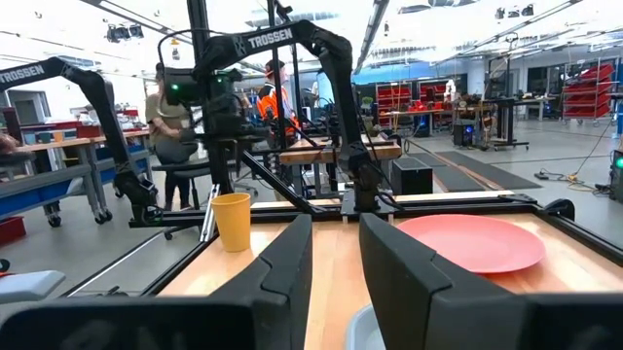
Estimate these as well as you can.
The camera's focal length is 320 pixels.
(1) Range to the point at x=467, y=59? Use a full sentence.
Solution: The camera sees the point at x=467, y=59 at a depth of 5.59 m.
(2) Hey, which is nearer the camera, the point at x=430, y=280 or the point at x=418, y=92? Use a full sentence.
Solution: Comparing the point at x=430, y=280 and the point at x=418, y=92, the smaller distance from the camera belongs to the point at x=430, y=280.
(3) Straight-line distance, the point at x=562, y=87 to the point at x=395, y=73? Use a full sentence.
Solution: Between the point at x=562, y=87 and the point at x=395, y=73, the distance is 2.81 m.
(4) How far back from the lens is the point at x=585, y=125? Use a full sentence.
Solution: The point at x=585, y=125 appears at a camera distance of 5.36 m.
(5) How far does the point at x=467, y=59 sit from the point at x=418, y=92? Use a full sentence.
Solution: The straight-line distance between the point at x=418, y=92 and the point at x=467, y=59 is 1.06 m.
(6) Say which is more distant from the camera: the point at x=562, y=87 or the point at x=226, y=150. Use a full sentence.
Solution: Between the point at x=226, y=150 and the point at x=562, y=87, the one that lies farther from the camera is the point at x=562, y=87.
